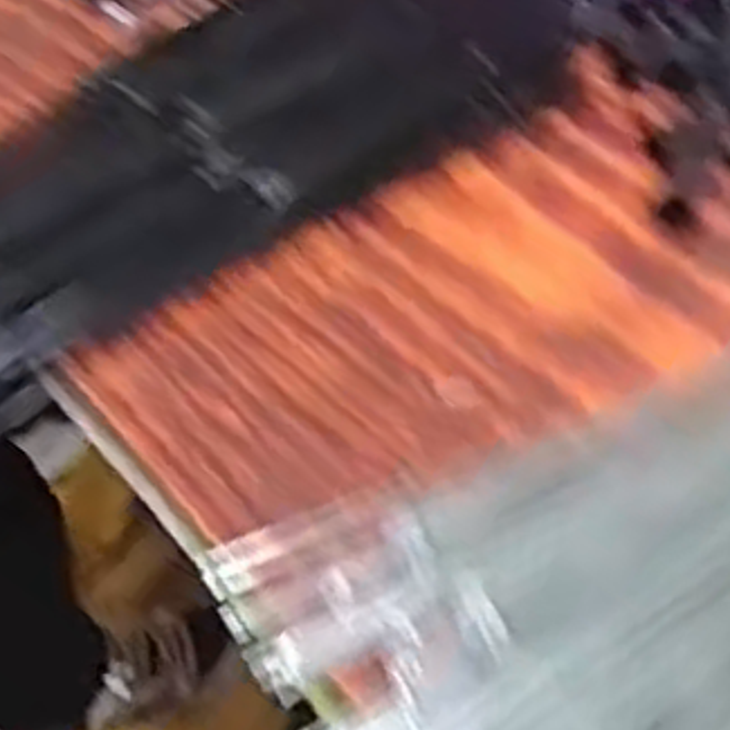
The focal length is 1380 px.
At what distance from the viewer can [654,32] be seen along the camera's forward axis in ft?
2.645

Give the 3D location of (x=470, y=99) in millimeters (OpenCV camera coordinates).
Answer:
(59, -147, 756)

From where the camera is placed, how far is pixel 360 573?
536mm

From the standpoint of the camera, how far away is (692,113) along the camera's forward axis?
0.741 metres

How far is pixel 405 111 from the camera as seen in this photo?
746mm

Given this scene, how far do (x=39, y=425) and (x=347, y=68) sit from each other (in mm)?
953

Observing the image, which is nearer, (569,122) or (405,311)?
(405,311)

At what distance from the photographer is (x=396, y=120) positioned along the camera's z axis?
743mm

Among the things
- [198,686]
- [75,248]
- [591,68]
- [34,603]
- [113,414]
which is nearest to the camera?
[113,414]

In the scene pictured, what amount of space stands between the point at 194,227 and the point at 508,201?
0.536 ft

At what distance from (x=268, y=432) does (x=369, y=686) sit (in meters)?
0.156

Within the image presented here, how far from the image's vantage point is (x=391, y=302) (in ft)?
2.215

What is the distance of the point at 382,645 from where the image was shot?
0.509 m

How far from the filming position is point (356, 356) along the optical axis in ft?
2.142

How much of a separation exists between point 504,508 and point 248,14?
445 mm

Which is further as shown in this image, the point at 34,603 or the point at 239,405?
the point at 34,603

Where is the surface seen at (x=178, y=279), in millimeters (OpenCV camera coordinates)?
(-93, -43, 687)

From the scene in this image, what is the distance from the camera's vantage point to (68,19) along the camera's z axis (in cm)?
83.5

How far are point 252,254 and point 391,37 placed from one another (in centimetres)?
16.5

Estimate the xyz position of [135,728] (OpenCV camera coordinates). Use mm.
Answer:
(-202, 318, 1267)

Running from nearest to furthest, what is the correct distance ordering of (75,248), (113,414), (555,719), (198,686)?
(555,719) → (113,414) → (75,248) → (198,686)

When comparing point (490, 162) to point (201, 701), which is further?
point (201, 701)

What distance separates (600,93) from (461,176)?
0.104 m
